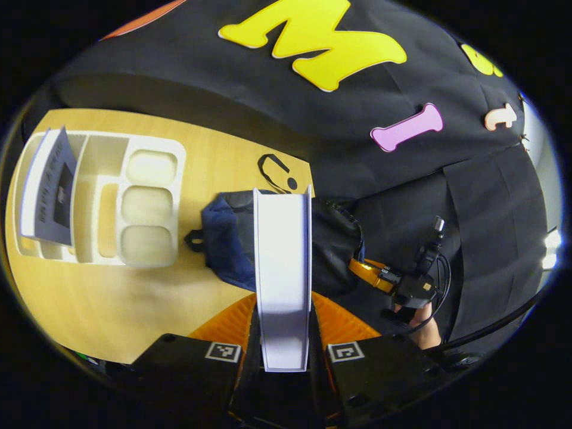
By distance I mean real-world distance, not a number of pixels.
Between the point at (x=343, y=339) and the point at (x=175, y=158), the distance is 0.34 m.
A straight line from the point at (x=276, y=354) to the point at (x=171, y=235) would be 0.26 m long.
In this image, the depth of the point at (x=276, y=354) is roughly 0.11 m.
The distance from the camera to the point at (x=343, y=339) is 0.07 m.
The distance between the camera and the point at (x=175, y=158) comes out to 0.27 m.
distance from the point at (x=445, y=187) to the point at (x=357, y=129) is roughly 0.55 m
Comparing how far the point at (x=171, y=235) and the point at (x=357, y=129) are from the camera, the farther is the point at (x=357, y=129).
The point at (x=445, y=187) appears at a camera distance of 0.65 m.
